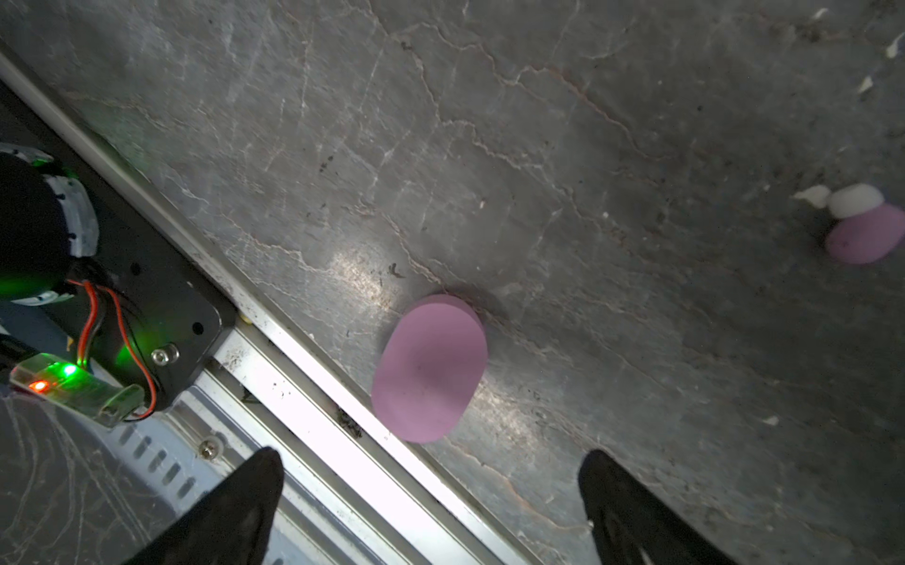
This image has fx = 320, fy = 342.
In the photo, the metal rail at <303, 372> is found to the left of the gripper.
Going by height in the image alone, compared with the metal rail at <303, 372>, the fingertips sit lower.
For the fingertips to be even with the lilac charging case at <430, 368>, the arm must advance 3.8 centimetres.
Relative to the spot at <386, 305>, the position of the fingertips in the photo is lower.
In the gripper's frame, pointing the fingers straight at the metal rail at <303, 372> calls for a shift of 6.5 centimetres to the left and 2.5 centimetres down.
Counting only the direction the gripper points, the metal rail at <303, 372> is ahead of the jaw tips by 6.6 centimetres.
